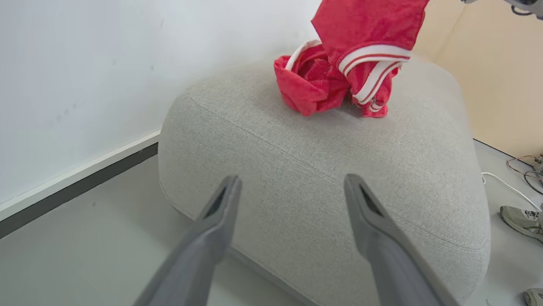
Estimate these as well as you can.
Euclidean the large light-grey upholstered seat at (292, 151)–the point at (458, 46) - 1451 millimetres.
closer one (the point at (60, 36), the large light-grey upholstered seat at (292, 151)) - The large light-grey upholstered seat at (292, 151).
depth difference (the point at (62, 11) farther than the point at (441, 221)) - 105 millimetres.
closer one (the point at (296, 218), the point at (458, 46)) - The point at (296, 218).
distance from camera to the point at (308, 76) - 406 millimetres.
viewer distance to the point at (428, 90) - 604 millimetres.
3D dist the point at (62, 11) to the point at (296, 218) - 494 millimetres.
